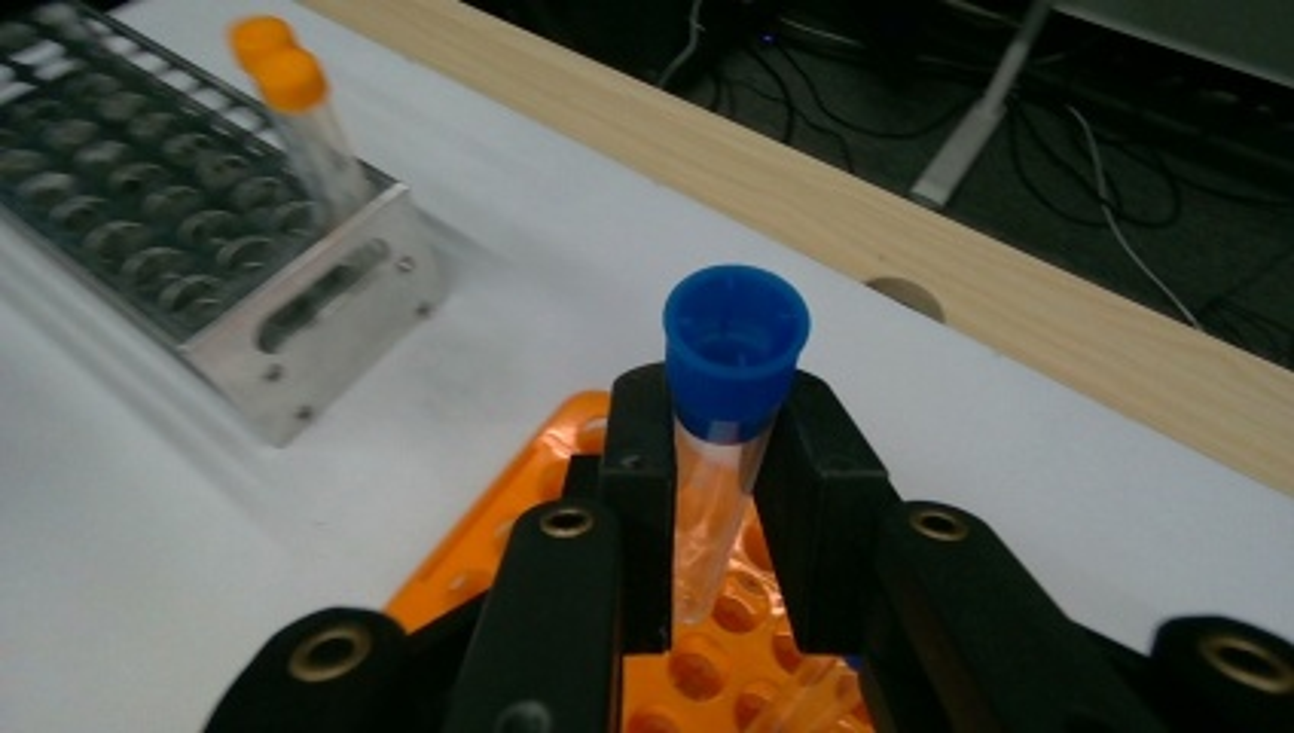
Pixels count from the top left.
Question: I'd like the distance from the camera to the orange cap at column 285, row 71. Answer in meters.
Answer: 0.217 m, roughly.

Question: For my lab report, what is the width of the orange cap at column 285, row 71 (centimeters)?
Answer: It's about 2.0 cm across.

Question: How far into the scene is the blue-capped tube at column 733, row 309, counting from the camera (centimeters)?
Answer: Roughly 8.3 cm from the viewpoint.

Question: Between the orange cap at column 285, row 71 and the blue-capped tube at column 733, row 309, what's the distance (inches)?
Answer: Looks like 8.2 in.

